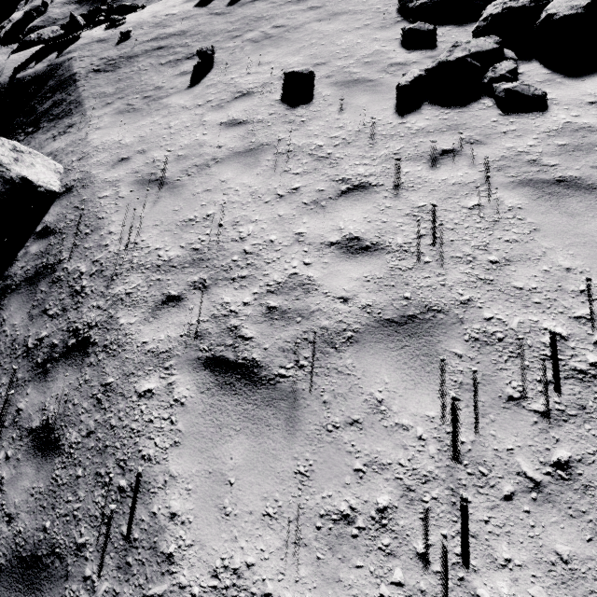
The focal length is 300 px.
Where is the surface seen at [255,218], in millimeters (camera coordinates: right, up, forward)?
(-615, 1131, 4234)

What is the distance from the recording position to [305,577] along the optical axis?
6.95 ft

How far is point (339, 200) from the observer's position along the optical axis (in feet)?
13.5

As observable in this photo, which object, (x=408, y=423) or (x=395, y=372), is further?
(x=395, y=372)

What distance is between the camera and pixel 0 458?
3518 mm

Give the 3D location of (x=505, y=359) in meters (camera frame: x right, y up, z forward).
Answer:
(1.82, -0.54, 2.63)

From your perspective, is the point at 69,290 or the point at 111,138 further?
the point at 111,138

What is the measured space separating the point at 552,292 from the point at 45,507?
5392 millimetres

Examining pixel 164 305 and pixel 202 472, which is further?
pixel 164 305

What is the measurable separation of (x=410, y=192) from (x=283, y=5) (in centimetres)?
967

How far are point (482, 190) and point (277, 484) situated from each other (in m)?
3.95

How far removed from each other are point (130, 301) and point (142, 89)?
25.8 ft

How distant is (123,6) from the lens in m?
14.4

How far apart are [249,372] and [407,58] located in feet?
21.9

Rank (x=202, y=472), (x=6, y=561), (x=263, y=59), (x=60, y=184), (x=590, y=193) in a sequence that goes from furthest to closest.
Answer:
(x=263, y=59) → (x=60, y=184) → (x=590, y=193) → (x=6, y=561) → (x=202, y=472)

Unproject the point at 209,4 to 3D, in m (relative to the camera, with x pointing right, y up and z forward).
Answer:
(-3.39, 11.18, 11.34)

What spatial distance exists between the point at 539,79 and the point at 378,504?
644 centimetres

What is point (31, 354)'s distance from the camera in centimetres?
411

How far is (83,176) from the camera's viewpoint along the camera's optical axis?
20.0 feet

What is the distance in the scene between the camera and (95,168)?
19.9ft

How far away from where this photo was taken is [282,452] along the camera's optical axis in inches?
101

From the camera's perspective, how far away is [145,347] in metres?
3.39

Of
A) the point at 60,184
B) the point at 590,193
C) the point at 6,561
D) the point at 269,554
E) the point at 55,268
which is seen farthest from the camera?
the point at 60,184
